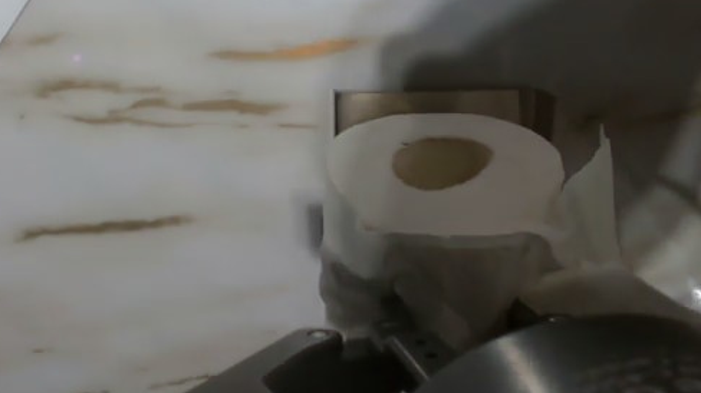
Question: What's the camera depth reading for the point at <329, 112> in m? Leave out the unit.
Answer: 0.31

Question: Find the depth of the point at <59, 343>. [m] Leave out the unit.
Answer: 0.35

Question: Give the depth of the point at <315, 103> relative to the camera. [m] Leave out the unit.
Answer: 0.31

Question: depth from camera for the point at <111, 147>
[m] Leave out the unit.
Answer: 0.32

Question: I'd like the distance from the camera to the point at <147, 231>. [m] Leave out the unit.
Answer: 0.33

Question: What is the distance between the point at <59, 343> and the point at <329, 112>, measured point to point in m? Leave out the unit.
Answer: 0.19

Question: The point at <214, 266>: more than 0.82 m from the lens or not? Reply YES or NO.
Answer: NO

